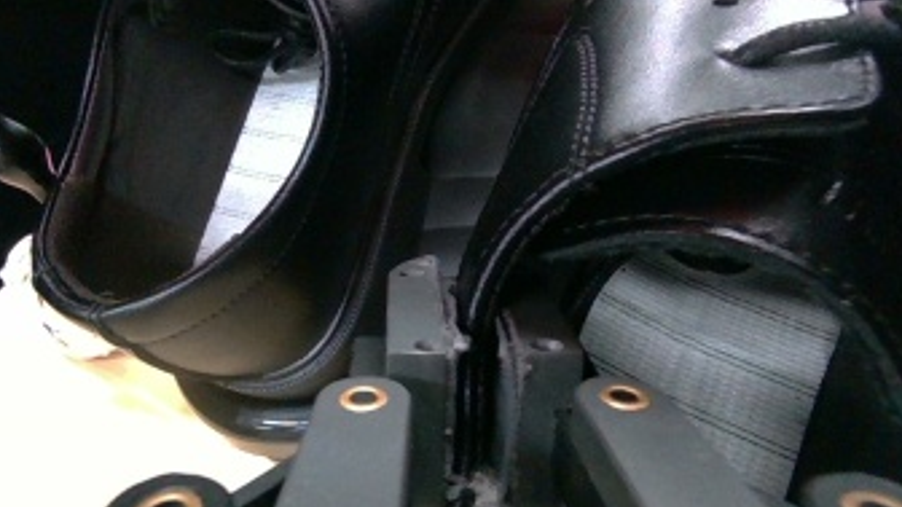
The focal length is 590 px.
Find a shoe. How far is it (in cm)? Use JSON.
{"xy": [240, 307], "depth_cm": 14.3}
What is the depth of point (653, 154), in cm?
7.7
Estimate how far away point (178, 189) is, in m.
0.19
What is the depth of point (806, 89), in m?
0.07
